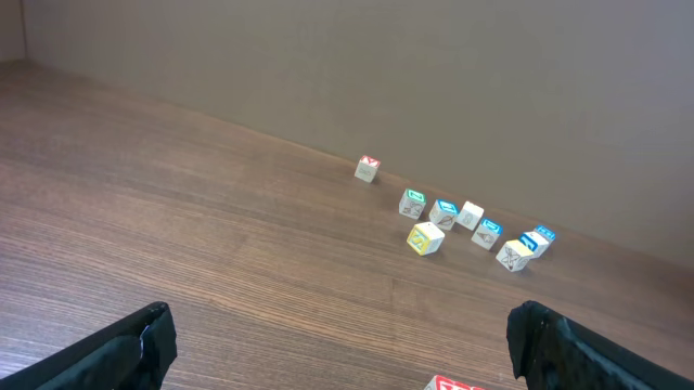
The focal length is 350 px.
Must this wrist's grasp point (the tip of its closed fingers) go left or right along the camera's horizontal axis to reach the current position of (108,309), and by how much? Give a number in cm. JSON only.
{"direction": "left", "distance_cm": 17.4}

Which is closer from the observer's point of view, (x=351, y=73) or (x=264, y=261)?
(x=264, y=261)

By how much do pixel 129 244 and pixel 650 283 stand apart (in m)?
0.76

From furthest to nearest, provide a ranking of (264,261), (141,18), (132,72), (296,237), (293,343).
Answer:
(132,72) → (141,18) → (296,237) → (264,261) → (293,343)

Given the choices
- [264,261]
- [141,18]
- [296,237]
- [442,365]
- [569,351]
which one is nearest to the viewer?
[569,351]

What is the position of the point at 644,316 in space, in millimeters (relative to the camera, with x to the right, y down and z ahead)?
(415, 170, 489)

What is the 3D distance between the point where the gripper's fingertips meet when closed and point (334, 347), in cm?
21.5

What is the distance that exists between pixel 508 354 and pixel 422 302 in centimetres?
9.4

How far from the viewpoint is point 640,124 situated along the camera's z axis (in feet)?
1.88

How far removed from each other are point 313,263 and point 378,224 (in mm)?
134

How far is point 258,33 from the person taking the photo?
20.90 inches

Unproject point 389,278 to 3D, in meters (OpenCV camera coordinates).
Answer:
(0.045, 0.090, 0.384)

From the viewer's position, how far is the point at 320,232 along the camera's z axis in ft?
1.37

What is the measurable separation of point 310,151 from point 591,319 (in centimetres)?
46.8

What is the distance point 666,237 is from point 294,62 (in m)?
0.78

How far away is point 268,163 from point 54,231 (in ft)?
0.89

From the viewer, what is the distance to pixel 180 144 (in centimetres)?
48.7

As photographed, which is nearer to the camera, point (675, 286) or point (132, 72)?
point (132, 72)

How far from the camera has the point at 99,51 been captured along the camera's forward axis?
55.5 cm

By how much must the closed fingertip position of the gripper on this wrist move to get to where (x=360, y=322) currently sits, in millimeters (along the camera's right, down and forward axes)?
(12, 82, 226)

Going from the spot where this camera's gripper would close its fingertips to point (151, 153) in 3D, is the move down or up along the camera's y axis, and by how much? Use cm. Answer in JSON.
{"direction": "up", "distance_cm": 8.8}

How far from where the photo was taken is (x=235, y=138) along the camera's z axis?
21.93 inches

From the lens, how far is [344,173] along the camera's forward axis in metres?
0.57

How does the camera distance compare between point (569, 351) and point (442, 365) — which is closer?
point (569, 351)

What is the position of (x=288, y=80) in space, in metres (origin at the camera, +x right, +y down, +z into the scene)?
(-0.096, -0.185, 0.564)

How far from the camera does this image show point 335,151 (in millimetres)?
620

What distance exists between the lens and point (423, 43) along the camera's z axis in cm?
52.7
